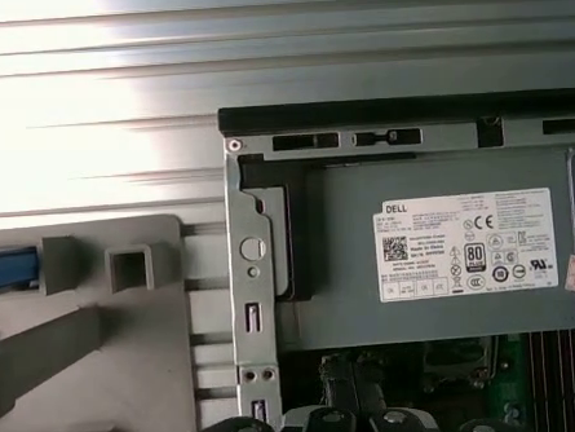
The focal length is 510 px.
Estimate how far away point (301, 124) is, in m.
0.207
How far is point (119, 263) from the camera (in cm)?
33.2
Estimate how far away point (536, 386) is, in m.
0.353
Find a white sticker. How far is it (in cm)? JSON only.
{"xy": [472, 243], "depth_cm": 21.8}
